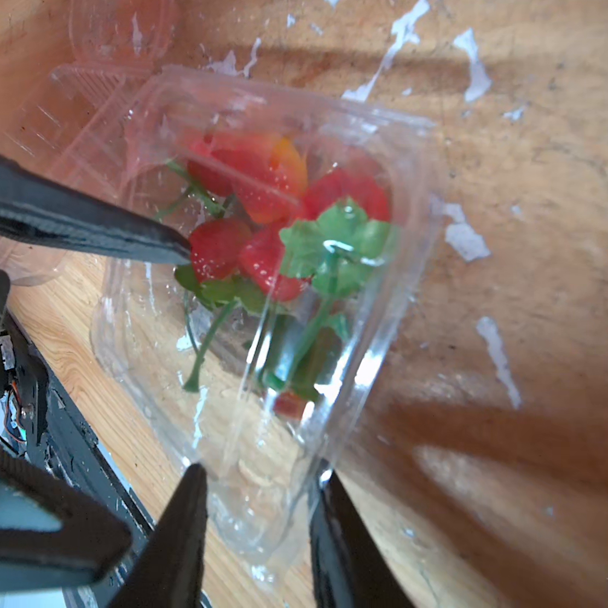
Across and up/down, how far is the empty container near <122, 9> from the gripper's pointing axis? left by 7.5cm / up by 11.8cm
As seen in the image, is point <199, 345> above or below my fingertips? above
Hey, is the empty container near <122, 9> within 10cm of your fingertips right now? no
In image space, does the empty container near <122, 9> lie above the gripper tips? yes
